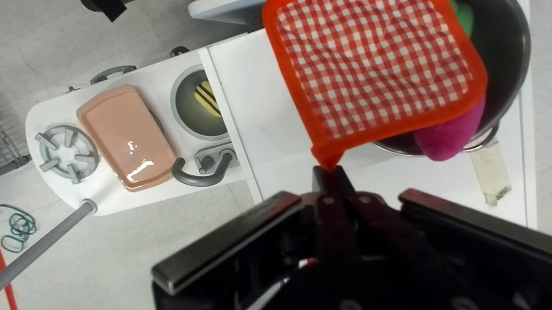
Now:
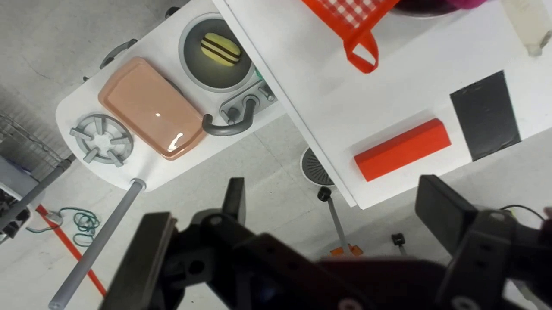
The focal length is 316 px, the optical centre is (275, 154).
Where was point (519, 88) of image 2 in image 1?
hidden
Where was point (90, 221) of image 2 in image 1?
[27, 225]
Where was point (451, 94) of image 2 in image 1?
hidden
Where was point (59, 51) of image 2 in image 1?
[57, 51]
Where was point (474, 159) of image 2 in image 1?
hidden
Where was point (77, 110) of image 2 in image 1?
[51, 117]
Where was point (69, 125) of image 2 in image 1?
[37, 129]
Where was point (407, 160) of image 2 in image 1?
hidden
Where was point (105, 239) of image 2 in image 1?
[29, 259]
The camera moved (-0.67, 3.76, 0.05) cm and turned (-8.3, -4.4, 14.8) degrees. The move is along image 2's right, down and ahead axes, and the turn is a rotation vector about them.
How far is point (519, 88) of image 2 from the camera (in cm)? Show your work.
Match in image 1: hidden, so can't triangulate
Depth by eye ≈ 29.3 cm
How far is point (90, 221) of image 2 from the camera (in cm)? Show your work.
Match in image 1: (27, 225)
Lens distortion: small
Without the rotation = (27, 225) rotated by (8.3, 4.4, -14.8) degrees = (89, 229)
Disparity in y = 229 - 221 = 8 px, too small to triangulate
Depth by eye ≈ 146.9 cm
